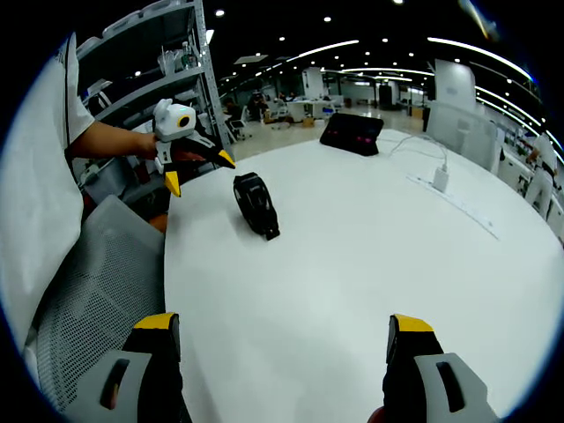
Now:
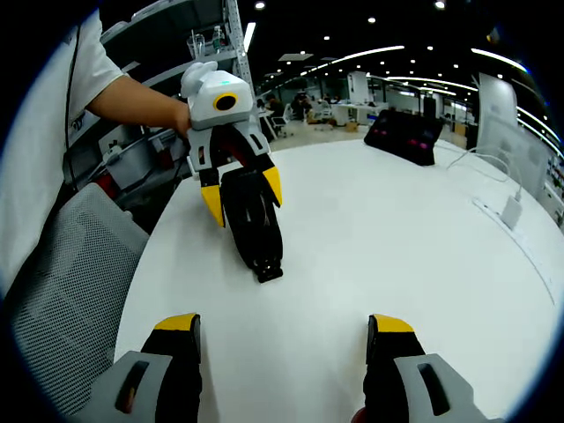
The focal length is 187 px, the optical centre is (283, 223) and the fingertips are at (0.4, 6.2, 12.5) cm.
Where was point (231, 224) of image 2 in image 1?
[243, 210]
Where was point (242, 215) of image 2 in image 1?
[255, 202]
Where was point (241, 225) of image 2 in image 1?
[253, 209]
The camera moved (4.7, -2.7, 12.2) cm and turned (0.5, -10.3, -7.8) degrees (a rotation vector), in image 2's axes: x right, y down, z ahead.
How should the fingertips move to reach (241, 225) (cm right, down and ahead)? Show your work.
Match in image 1: (253, 209)
Lens distortion: small
With the camera's turn undone = (253, 209) rotated by (-0.5, 10.3, 7.8) degrees = (289, 209)
Disparity in x = 289 - 241 = 48 px
Pixels from centre = 289 - 283 = 6 px
Depth = (focal length * move right - pixels from centre * move ahead) / disparity = (187 * 4.7 - 6 * 12.2) / 48 = (878.9 - 73.2) / 48 = 805.7 / 48 = 16.8 cm
Right of the camera = (x - centre x) * depth / focal length = (241 - 283) * 16.8 / 187 = -3.8 cm
Down from the camera = (y - centre y) * depth / focal length = (225 - 223) * 16.8 / 187 = 0.2 cm
Offset = (right, down, depth) - fingertips = (-3.8, 0.2, 16.8) - (0.4, 6.2, 12.5) = (-4.2, -6.0, 4.3) cm
Between the fingers? no
